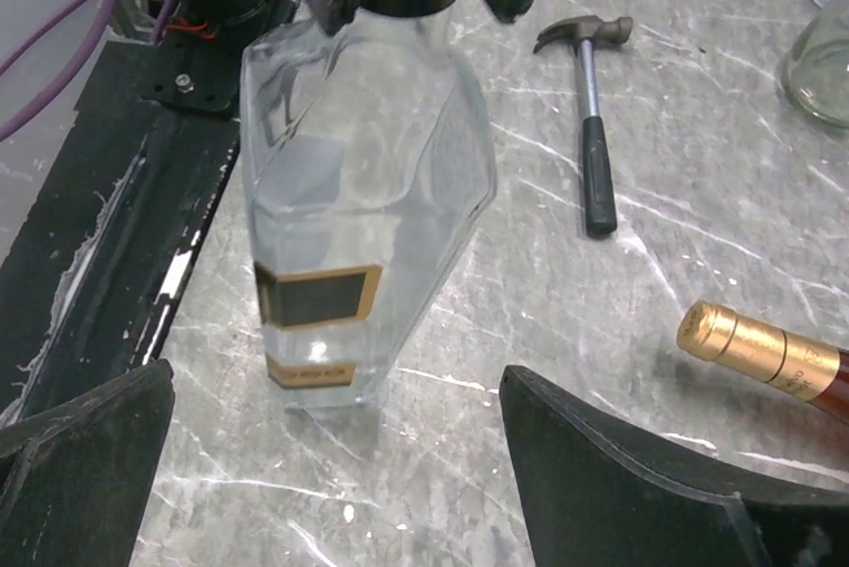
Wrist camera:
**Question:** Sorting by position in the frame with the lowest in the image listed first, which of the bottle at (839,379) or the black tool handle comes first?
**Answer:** the bottle

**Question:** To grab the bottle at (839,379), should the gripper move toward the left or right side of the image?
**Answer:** right

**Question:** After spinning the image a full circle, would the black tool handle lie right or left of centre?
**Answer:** right

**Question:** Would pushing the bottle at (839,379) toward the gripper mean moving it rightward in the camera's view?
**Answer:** no

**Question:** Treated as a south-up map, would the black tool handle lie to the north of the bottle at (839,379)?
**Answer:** no

